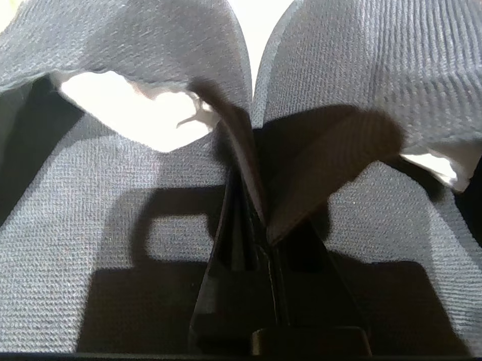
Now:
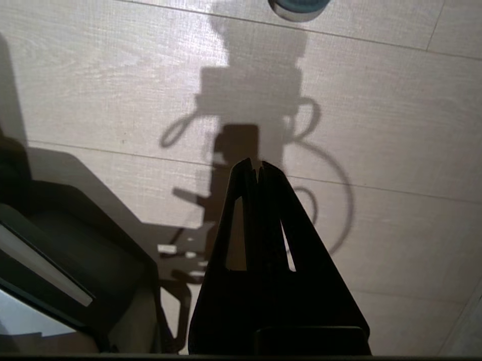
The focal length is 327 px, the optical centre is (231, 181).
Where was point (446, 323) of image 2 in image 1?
out of view
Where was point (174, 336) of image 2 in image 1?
out of view
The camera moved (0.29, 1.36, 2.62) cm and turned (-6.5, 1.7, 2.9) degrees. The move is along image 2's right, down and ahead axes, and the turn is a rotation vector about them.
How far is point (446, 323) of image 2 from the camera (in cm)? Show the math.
Same point in image 1: out of view, so can't triangulate
Estimated depth ≈ 61.0 cm
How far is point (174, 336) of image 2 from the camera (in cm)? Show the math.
Same point in image 1: out of view, so can't triangulate
Estimated depth ≈ 61.1 cm
